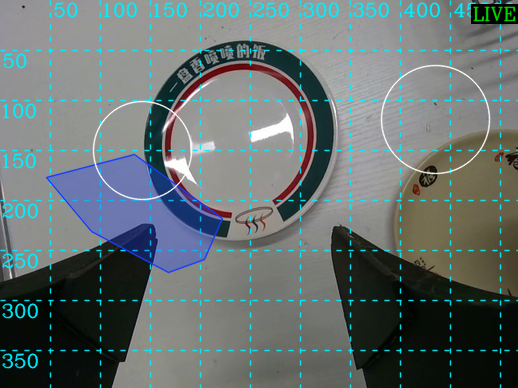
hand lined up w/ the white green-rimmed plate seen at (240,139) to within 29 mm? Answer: No.
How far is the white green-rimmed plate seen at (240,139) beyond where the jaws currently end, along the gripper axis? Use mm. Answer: 147 mm.
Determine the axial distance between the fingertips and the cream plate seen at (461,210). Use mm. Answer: 73 mm.
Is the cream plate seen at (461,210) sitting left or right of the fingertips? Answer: Right.
